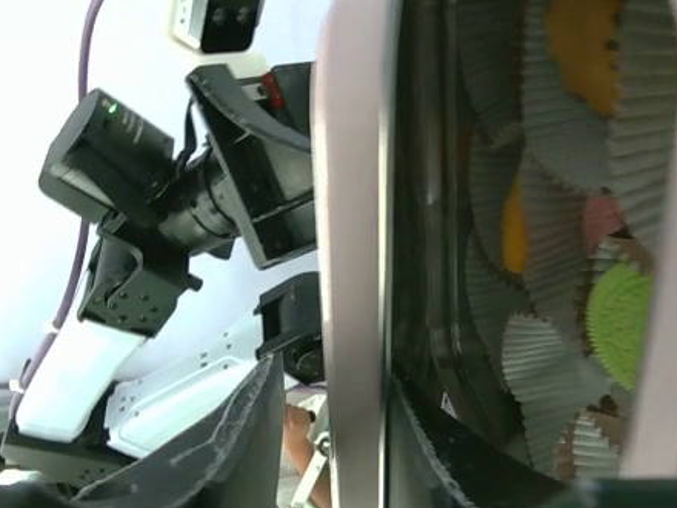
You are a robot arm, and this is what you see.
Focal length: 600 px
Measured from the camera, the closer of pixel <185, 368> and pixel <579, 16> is pixel <579, 16>.
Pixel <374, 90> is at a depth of 11.6 cm.
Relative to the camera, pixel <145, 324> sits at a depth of 42.2 cm.
